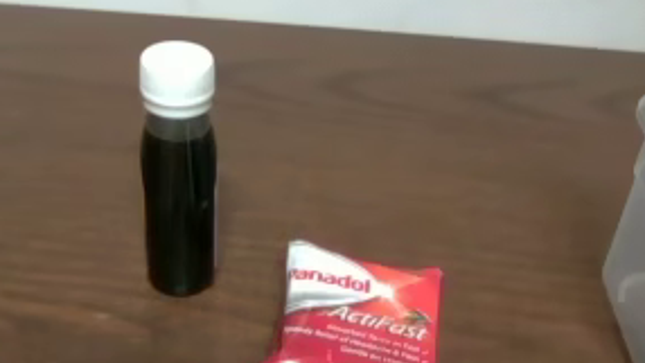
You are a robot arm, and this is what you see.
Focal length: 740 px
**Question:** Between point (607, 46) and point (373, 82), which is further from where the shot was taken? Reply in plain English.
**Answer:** Point (607, 46) is deeper.

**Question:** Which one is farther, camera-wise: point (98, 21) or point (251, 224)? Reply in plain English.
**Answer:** I think point (98, 21).

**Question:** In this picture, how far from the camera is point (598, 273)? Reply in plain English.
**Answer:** Around 38.4 centimetres.

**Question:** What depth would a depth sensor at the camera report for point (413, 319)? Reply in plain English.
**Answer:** 29.3 centimetres, roughly.

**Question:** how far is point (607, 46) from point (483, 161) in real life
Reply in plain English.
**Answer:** 22.2 centimetres or so.

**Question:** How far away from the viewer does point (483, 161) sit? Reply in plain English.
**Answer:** It's roughly 45.9 centimetres from the lens.

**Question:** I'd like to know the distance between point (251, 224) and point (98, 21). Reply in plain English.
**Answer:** Around 26.2 centimetres.

